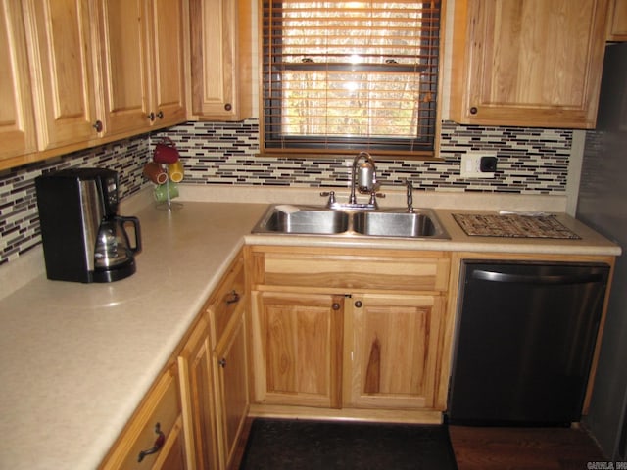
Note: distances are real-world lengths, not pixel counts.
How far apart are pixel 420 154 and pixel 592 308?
1021mm

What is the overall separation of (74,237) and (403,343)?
1332 mm

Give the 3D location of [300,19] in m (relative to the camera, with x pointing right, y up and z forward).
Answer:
(-0.06, 1.00, 2.48)

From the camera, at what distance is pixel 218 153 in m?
2.65

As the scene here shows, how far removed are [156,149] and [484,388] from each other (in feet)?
5.75

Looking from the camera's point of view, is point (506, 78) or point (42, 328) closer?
point (42, 328)

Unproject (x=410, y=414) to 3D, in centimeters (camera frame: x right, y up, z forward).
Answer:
(43, -79, 235)

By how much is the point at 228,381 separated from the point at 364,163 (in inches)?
45.1

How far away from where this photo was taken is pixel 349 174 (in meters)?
2.63

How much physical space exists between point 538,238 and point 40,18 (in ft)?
6.12

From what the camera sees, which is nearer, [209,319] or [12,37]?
[12,37]

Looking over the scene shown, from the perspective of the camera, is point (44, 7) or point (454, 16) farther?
point (454, 16)

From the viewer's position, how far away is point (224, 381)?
1.80m

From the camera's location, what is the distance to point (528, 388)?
7.22ft

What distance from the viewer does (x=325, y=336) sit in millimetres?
2238

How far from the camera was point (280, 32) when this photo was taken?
8.37ft

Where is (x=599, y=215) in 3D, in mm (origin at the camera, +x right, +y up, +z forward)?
(1211, 81, 2277)

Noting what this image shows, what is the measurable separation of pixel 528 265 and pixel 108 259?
152cm

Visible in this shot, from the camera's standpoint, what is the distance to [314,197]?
2631 mm

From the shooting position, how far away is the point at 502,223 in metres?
2.37

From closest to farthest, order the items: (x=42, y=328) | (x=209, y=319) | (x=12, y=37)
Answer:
(x=12, y=37) < (x=42, y=328) < (x=209, y=319)

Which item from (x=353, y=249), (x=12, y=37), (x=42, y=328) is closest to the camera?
(x=12, y=37)

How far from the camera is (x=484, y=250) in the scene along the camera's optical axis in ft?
6.86
